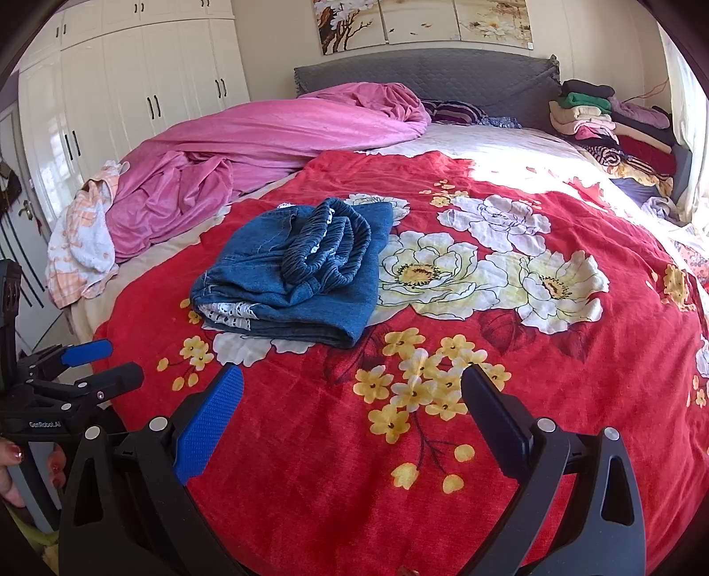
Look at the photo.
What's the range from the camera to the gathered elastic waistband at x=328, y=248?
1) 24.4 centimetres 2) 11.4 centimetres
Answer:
1
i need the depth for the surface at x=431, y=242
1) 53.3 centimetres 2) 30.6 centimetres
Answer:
2
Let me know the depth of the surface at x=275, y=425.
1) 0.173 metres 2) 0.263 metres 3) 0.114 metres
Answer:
1
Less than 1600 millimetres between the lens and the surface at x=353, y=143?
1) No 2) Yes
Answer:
2
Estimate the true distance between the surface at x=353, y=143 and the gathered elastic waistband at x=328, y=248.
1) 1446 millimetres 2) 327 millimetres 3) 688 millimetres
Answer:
3
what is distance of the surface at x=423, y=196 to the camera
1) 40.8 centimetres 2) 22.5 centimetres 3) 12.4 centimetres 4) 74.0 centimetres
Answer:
1
